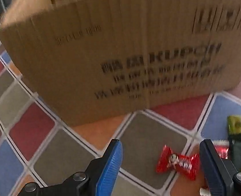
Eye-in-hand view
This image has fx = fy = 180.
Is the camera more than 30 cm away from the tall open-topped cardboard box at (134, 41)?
no
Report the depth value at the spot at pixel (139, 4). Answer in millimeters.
It's about 94 mm away.
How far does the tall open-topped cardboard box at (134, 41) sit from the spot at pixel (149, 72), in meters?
That's roughly 0.039 m.
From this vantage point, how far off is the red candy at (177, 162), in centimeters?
About 15.1 cm from the camera.
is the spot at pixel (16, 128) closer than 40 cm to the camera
yes
